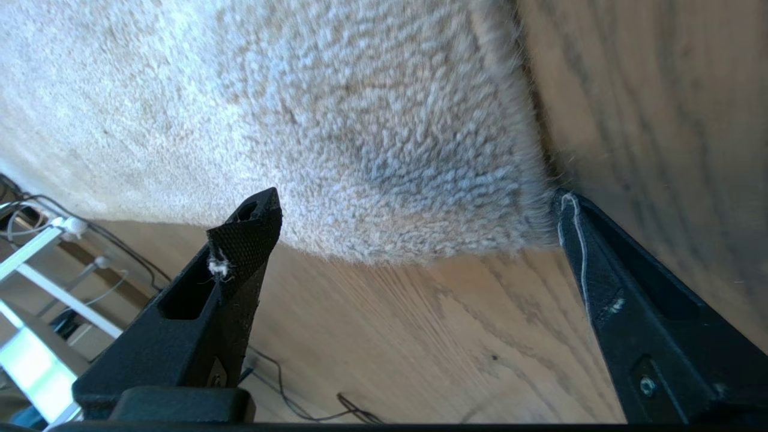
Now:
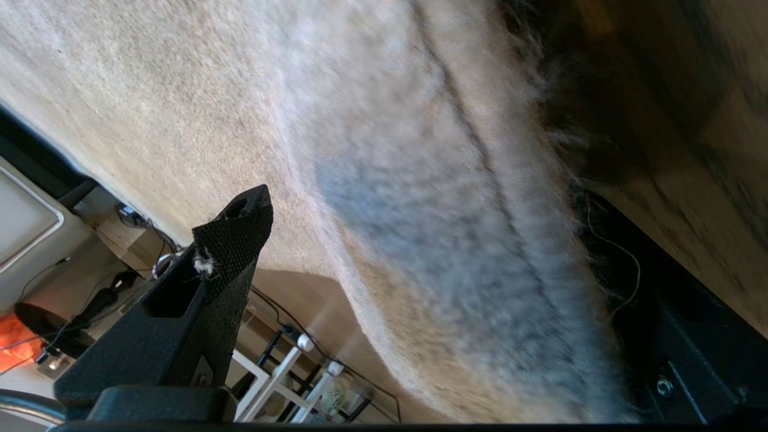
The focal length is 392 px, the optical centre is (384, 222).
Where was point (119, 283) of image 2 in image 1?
out of view
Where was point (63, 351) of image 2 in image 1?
out of view
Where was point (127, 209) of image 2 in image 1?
out of view
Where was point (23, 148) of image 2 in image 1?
out of view
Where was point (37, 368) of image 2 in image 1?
out of view
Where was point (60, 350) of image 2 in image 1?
out of view
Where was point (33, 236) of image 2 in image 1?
out of view
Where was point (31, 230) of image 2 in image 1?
out of view
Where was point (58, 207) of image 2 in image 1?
out of view
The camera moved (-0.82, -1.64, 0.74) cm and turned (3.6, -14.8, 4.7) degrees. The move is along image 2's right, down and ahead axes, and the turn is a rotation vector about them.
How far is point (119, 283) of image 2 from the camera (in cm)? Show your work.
In image 1: out of view, so can't triangulate
Estimated depth ≈ 193.8 cm
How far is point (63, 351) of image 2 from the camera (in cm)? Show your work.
In image 1: out of view, so can't triangulate
Estimated depth ≈ 173.9 cm
